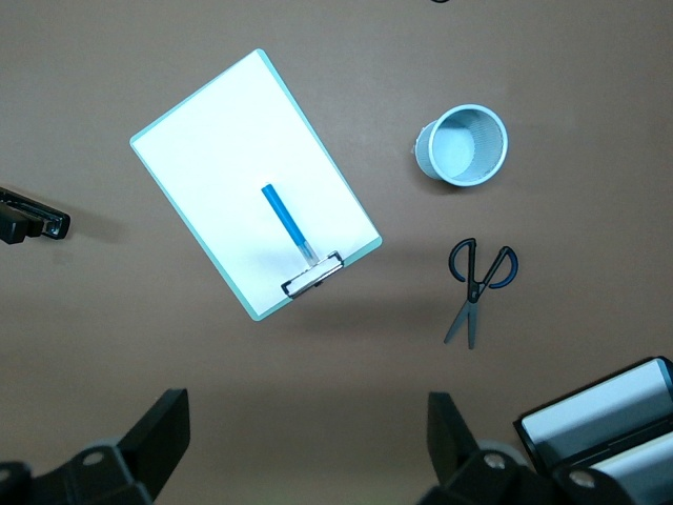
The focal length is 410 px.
what depth is the point at (476, 462) at
In cm, please. Digits only.
Answer: 10.6
From this vantage point, how far off is the point at (111, 345)? In cm, please. Digits only.
Answer: 60.8
How far off is the point at (637, 24) from whoever took this picture? In cm, please. Digits only.
Answer: 52.1
Checking: how far is the point at (344, 40) from my camera right now? In cm, please. Digits only.
Answer: 53.0
Tell me how far into the scene the point at (570, 246) sits, measured from the camera. In cm, please. Digits only.
Answer: 57.2
Can you tell how far the point at (647, 113) is from the camera? In cm, please. Digits only.
Answer: 53.9
